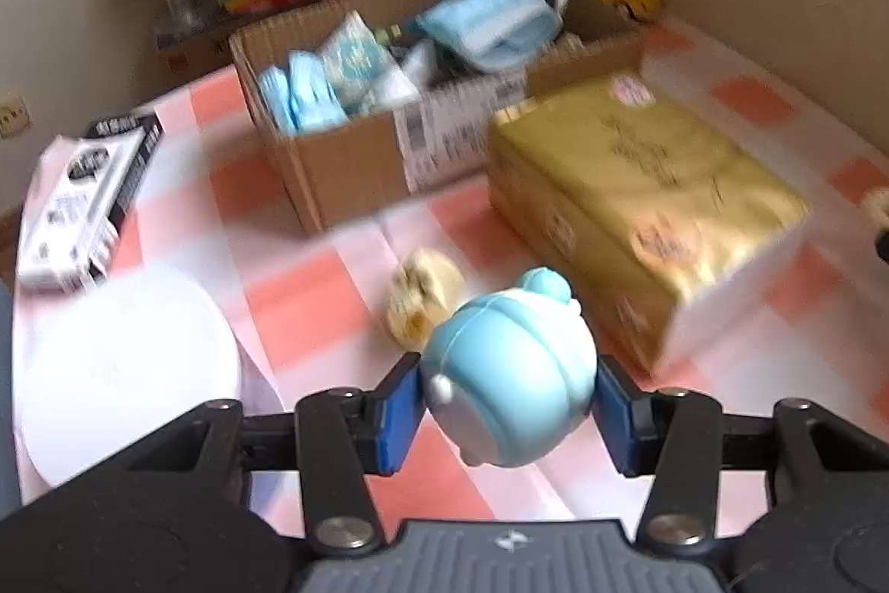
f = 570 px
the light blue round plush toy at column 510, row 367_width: 0.042 m.
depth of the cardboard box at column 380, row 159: 0.277 m.
